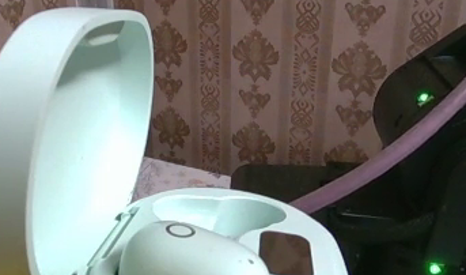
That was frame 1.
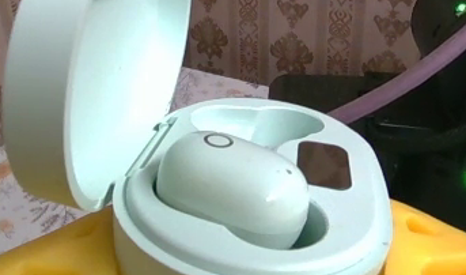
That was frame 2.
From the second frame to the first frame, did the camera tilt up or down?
up

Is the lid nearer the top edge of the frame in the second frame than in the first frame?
yes

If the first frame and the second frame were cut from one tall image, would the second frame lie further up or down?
down

